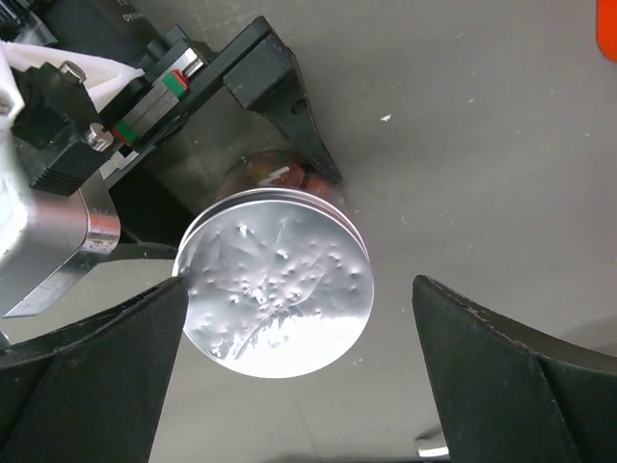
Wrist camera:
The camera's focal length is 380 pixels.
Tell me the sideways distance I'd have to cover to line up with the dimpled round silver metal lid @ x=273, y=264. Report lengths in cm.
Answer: Left 1.0 centimeters.
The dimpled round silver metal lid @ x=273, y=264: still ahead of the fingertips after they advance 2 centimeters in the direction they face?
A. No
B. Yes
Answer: A.
